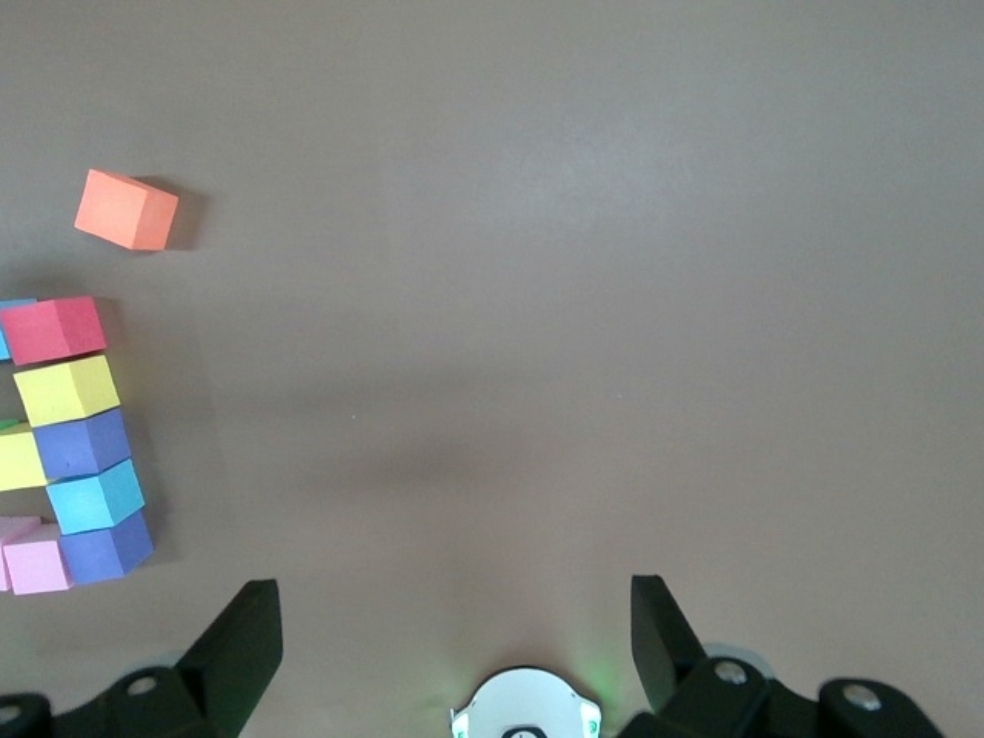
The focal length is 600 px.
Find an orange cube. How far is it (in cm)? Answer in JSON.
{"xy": [128, 209], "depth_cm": 58.8}
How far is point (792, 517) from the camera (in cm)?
70.4
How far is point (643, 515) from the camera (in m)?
0.707
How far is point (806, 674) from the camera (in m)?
0.742
